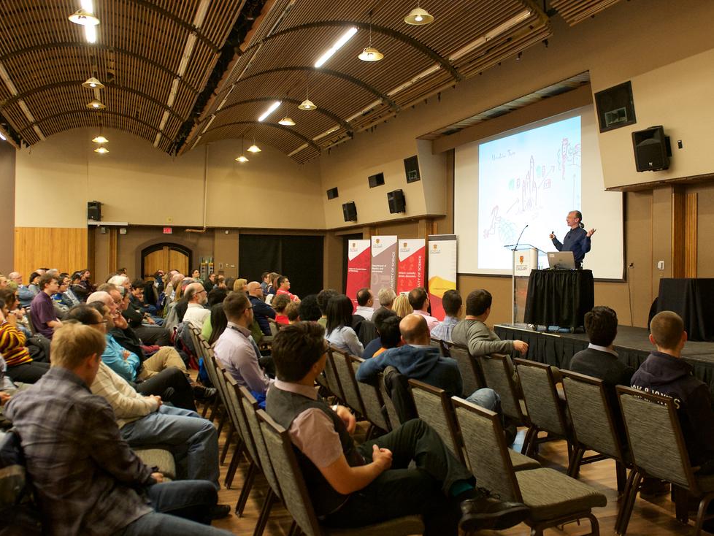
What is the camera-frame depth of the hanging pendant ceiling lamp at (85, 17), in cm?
687.1
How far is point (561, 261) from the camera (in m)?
6.641
